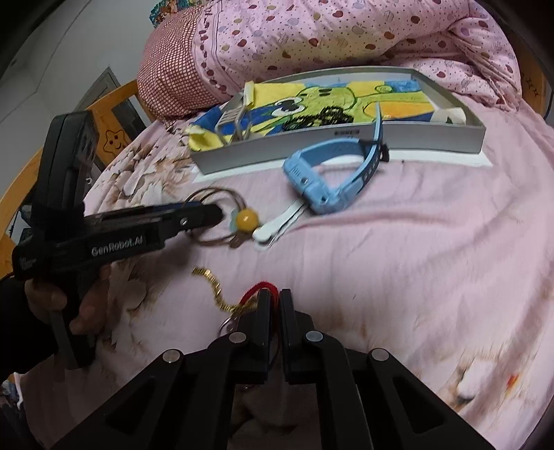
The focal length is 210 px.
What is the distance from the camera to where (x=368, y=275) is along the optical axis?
0.12 metres

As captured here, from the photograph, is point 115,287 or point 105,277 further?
point 115,287

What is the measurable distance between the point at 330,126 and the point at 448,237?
0.13m

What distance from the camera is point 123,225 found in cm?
9.5

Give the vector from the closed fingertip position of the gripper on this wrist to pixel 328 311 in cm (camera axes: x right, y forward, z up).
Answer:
(3.0, -1.6, -0.3)

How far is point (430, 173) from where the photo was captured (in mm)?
141

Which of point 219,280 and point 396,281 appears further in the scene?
point 219,280

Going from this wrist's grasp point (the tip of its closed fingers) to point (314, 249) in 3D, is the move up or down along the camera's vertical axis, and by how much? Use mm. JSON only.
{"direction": "up", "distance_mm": 31}

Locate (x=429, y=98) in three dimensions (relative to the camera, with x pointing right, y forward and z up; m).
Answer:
(0.247, 0.209, 0.227)

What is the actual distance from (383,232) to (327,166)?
8.8cm

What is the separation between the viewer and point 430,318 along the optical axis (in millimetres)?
87

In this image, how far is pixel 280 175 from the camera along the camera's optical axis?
7.84 inches

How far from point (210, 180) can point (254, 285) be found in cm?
15.5

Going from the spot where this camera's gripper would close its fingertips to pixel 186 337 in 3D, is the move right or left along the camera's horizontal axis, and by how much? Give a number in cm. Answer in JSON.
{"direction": "left", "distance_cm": 6.0}

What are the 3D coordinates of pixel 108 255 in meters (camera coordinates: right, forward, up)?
(-0.089, 0.090, -0.007)

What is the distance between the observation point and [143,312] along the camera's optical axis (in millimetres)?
149

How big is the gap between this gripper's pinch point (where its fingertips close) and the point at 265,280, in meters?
0.02

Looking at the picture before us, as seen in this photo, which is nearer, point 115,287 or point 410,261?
point 410,261

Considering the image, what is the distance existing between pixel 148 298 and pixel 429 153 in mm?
294

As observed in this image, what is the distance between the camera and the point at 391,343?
9.0cm

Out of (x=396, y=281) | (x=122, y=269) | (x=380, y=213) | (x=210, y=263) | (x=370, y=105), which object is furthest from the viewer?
(x=370, y=105)

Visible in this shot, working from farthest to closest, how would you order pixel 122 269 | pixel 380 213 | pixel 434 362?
1. pixel 122 269
2. pixel 380 213
3. pixel 434 362

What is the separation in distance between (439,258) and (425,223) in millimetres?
28

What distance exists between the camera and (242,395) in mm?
96

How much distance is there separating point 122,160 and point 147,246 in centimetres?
44.2

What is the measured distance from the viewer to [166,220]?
0.12 meters

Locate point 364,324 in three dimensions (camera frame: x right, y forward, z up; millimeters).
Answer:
(50, 102, -45)
